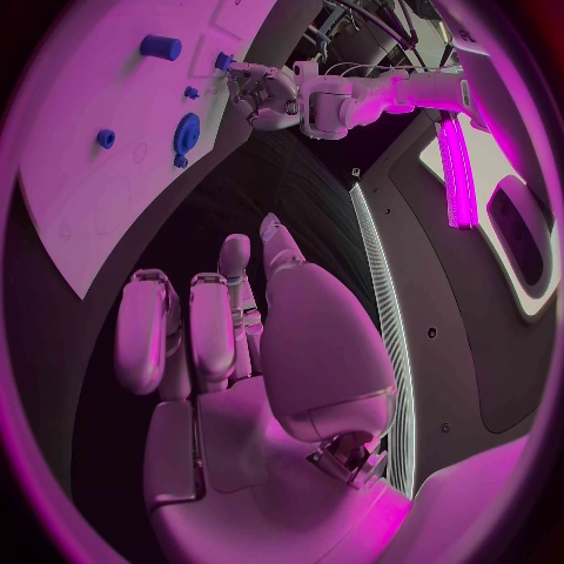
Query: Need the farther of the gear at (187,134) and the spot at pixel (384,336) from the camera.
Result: the spot at pixel (384,336)
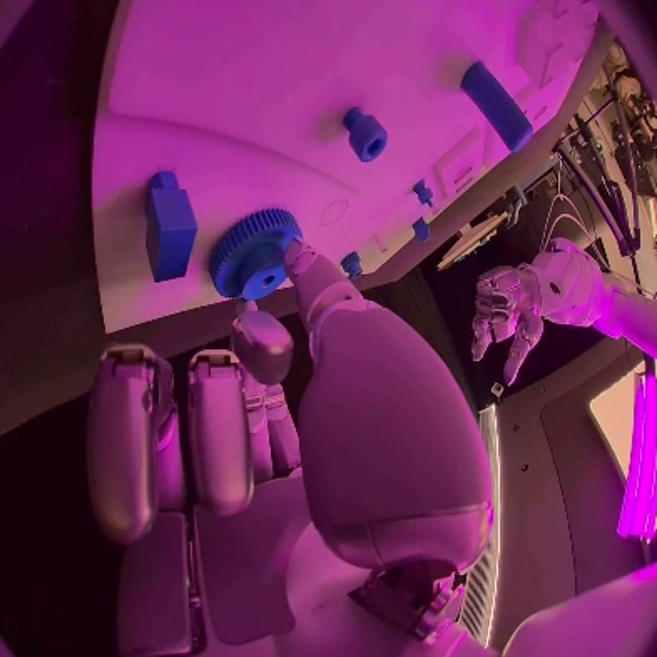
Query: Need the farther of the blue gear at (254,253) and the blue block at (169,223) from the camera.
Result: the blue gear
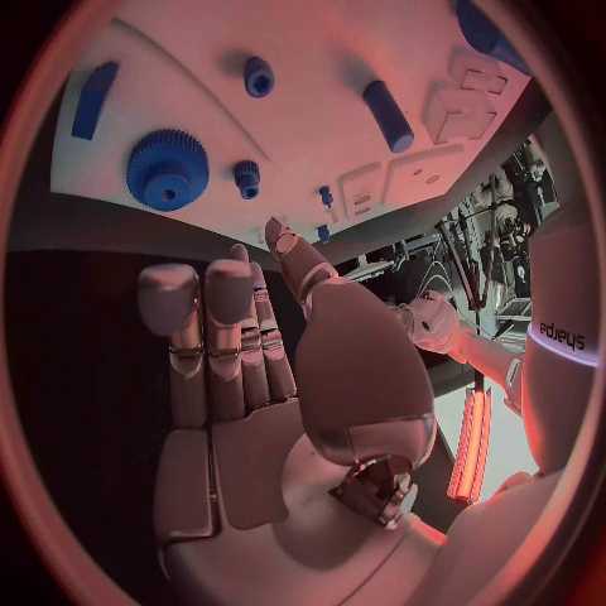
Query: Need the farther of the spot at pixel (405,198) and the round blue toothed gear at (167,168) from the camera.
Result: the spot at pixel (405,198)
